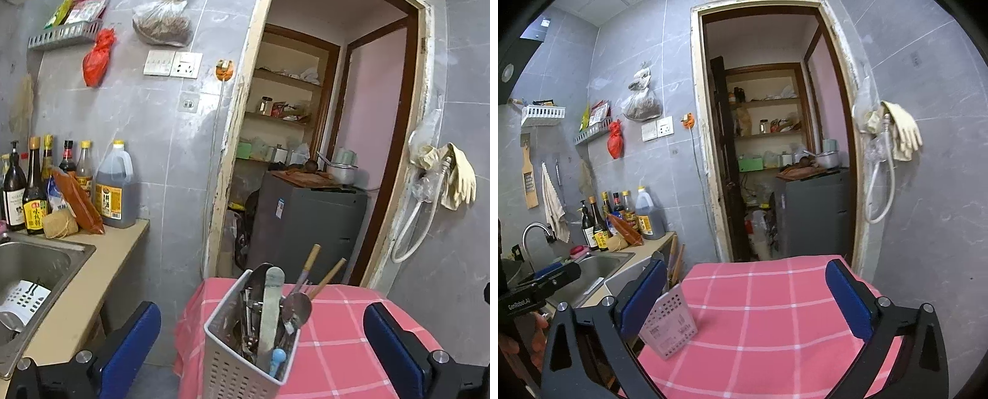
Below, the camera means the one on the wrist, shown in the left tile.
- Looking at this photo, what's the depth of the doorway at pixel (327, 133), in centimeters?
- About 196.7 cm
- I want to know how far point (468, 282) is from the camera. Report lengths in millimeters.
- About 570 mm
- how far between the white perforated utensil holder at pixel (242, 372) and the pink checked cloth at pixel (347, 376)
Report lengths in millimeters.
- About 257 mm
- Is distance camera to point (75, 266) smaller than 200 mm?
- No
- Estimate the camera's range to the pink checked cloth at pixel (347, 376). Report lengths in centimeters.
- About 30.0 cm
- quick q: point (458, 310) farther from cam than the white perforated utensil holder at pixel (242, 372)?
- Yes
